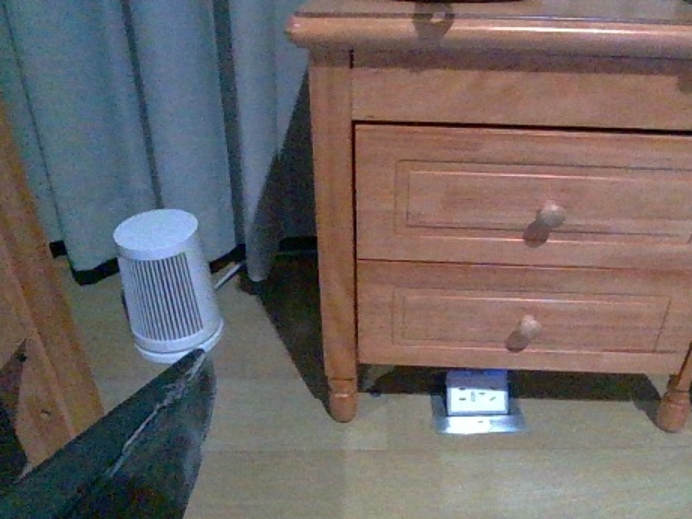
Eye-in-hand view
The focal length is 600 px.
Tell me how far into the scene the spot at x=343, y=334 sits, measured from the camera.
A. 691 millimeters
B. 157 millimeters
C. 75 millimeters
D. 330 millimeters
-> A
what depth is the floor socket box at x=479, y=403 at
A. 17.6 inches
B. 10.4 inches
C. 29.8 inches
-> C
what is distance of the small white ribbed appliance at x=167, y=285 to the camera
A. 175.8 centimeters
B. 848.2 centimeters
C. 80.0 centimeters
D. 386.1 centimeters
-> C
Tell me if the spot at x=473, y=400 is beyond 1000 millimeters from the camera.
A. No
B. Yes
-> A
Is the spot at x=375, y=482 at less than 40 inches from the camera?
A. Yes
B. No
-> A
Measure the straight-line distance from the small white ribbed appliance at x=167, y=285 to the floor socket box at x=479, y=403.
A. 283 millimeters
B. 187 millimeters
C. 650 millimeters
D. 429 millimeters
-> D
